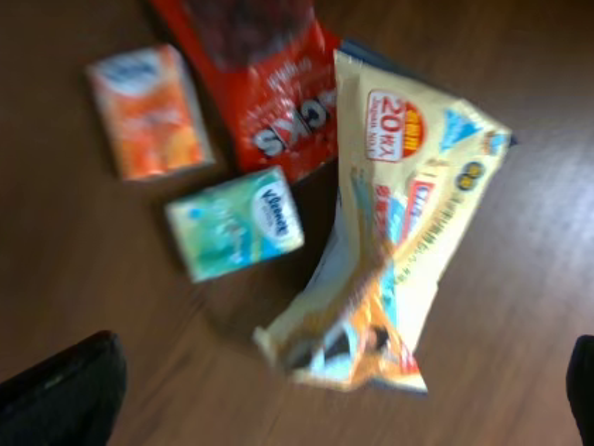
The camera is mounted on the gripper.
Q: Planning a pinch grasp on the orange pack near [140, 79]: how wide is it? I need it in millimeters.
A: around 56 mm
